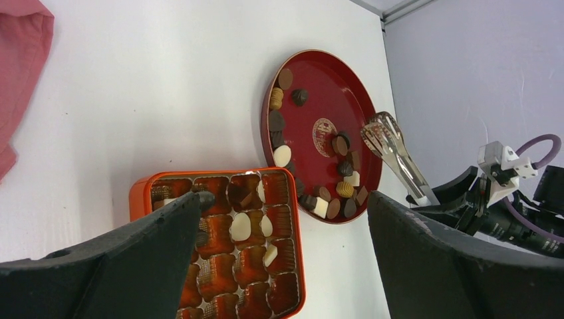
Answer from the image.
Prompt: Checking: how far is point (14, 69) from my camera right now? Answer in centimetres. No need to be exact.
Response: 23

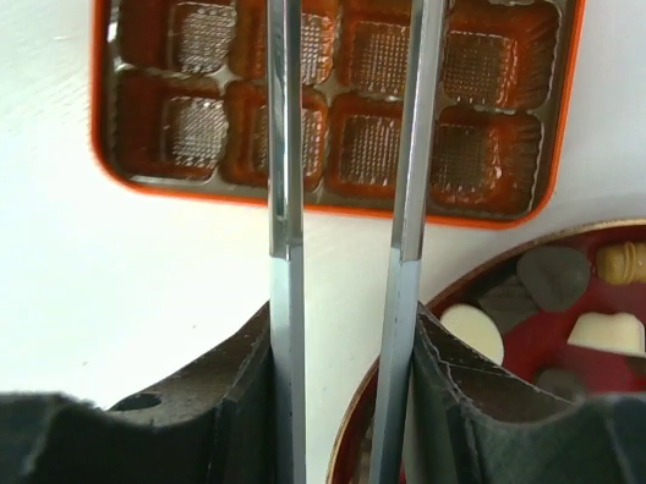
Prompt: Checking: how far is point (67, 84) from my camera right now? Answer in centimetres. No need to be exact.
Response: 26

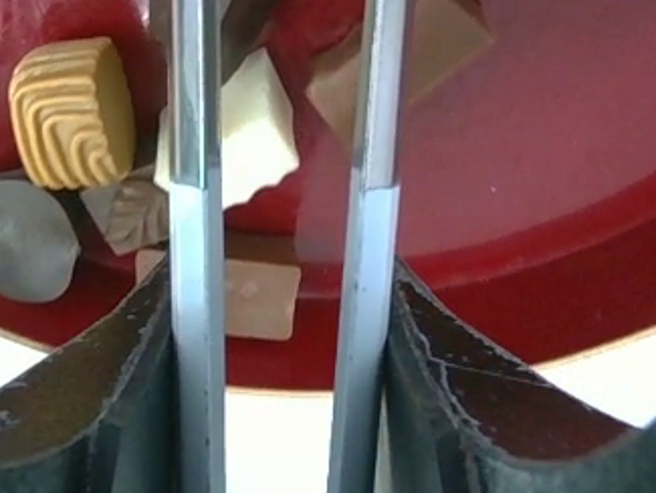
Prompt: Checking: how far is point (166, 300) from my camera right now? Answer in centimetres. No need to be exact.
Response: 11

